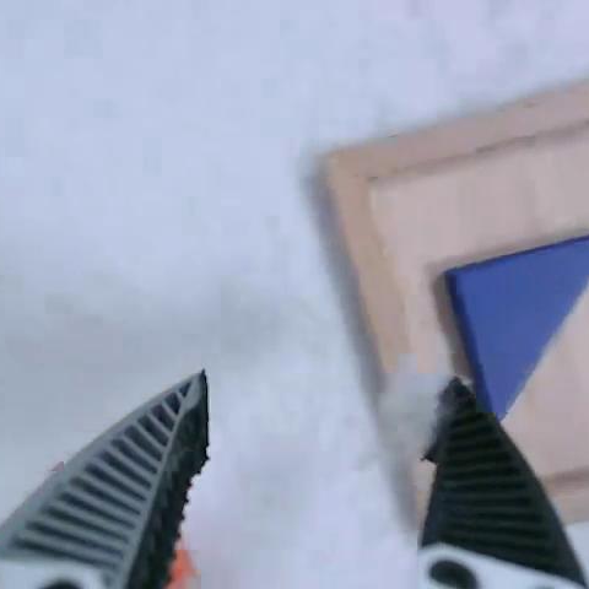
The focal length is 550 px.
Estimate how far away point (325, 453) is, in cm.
17.0
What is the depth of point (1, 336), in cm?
17.3
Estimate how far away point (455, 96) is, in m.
0.158
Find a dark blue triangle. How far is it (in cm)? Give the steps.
Location: (514, 300)
Edges: (464, 266), (559, 326)
Size in pixels = sqrt((559 - 464)^2 + (326 - 266)^2) = 112 px
Physical size ≈ 3.2 cm
Distance from the camera = focal length * physical size / size in pixels = 550 * 3.2 / 112 = 15.7 cm
